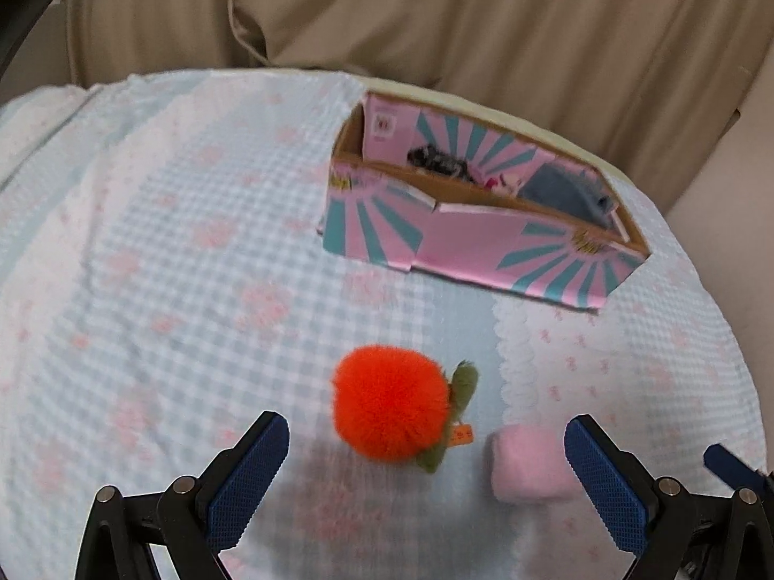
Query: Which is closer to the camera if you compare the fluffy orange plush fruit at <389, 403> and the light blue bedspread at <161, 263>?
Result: The fluffy orange plush fruit
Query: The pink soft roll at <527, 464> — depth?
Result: ~0.190m
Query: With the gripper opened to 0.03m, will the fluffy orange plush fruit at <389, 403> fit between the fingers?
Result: No
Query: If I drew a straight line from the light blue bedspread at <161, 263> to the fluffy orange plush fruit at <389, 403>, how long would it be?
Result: ~0.259m
